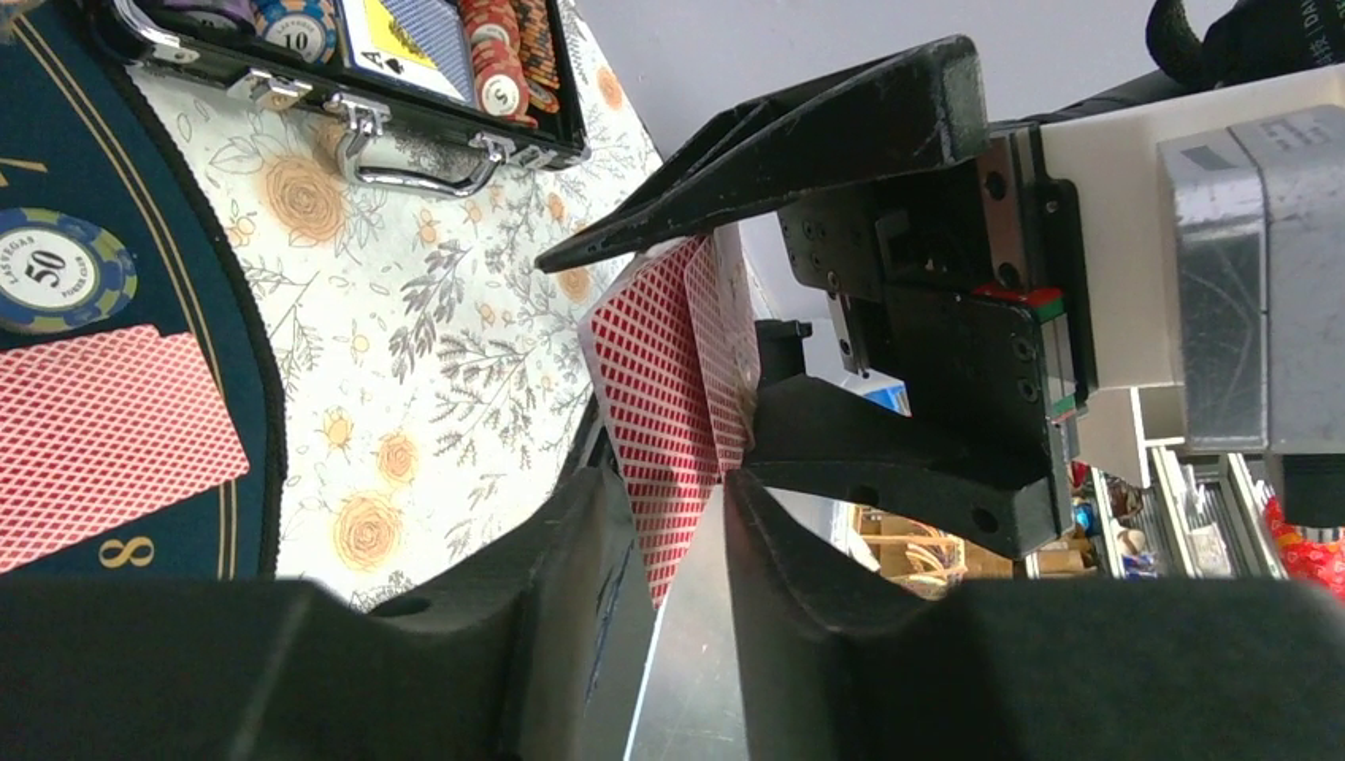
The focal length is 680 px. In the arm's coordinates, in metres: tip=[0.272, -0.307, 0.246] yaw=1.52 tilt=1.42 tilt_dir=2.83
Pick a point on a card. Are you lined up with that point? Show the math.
Card: pixel (659, 395)
Spot straight below the gripper: (655, 475)
Gap right in the image ≈ -0.004 m
Gap up in the image ≈ 0.017 m
Image right, in the arm's axes = (cos(yaw), sin(yaw)) = (cos(1.52), sin(1.52)) = (0.051, 0.999)
Image up, in the arm's axes = (-sin(yaw), cos(yaw)) = (-0.999, 0.051)
Move = gap right × image right + gap up × image up = -0.004 × (0.051, 0.999) + 0.017 × (-0.999, 0.051) = (-0.017, -0.003) m
Goal = tip + move = (0.272, -0.307) + (-0.017, -0.003) = (0.255, -0.310) m
Length of the move = √((-0.017)² + (-0.003)²) = 0.017 m
Lined up (within 0.02 m)? 0.017 < 0.02, so yes
